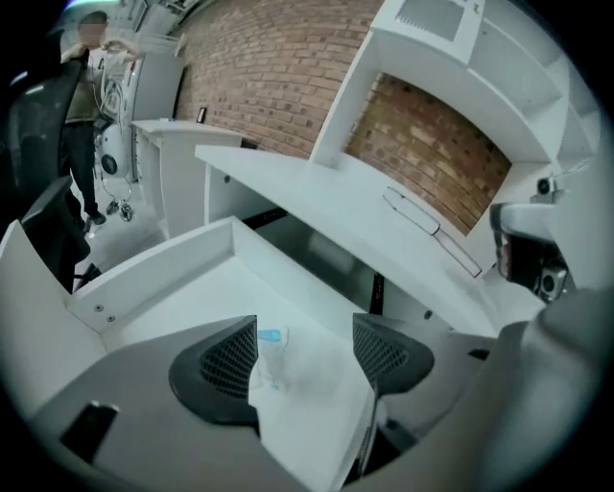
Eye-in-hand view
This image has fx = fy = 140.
Tell me which of point 198,148 and point 182,301 is more distant from the lens.
=> My answer is point 182,301.
How far back from the lens is point 200,213, in cm? Roughly is fine.
=> Estimated at 77 cm.
Point 275,218 — depth, in cm? Roughly is fine.
=> I'd estimate 43 cm.
Work out which of point 313,219 and point 351,184 is closer to the camera.
=> Point 313,219 is nearer the lens.
camera to point 216,209 distance pls
(Unit: cm) Roughly is fine.
=> Somewhere near 24 cm.
